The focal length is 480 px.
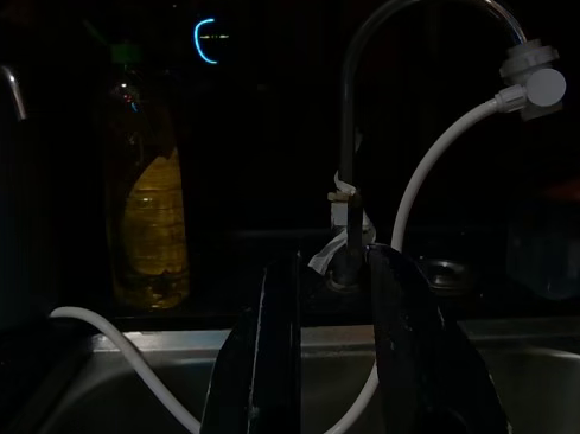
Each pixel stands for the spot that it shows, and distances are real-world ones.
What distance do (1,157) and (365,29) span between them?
1.100 ft

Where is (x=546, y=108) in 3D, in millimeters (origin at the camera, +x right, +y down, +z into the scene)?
(196, -83, 361)

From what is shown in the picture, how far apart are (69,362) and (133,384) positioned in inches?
2.36

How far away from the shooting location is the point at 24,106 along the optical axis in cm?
31.9

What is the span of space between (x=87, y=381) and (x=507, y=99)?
1.385 ft

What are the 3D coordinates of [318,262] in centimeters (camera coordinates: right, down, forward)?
(2.7, 4.2, 46.2)

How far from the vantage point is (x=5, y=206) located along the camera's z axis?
420 mm

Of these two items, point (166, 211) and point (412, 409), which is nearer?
point (412, 409)

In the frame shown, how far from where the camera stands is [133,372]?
0.448 m

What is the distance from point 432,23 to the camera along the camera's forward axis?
0.482 m

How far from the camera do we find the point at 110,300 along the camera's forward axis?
0.507m

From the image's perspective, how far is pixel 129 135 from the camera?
0.450 m

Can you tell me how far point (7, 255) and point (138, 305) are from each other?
13.1cm

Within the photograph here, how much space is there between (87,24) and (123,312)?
27.6 cm

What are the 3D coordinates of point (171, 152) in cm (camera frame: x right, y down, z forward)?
(-11.4, -6.3, 46.5)

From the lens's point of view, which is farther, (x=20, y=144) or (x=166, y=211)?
(x=166, y=211)

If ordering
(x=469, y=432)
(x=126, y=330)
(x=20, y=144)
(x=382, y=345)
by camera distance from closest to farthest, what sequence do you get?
(x=469, y=432), (x=382, y=345), (x=20, y=144), (x=126, y=330)

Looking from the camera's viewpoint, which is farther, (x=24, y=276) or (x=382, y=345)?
(x=24, y=276)

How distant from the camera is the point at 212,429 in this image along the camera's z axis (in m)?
0.064

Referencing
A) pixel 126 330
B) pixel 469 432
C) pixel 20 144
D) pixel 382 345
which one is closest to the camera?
pixel 469 432

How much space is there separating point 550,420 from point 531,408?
1.8 centimetres

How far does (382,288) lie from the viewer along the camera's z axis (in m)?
0.100

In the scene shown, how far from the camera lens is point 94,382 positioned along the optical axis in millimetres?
433
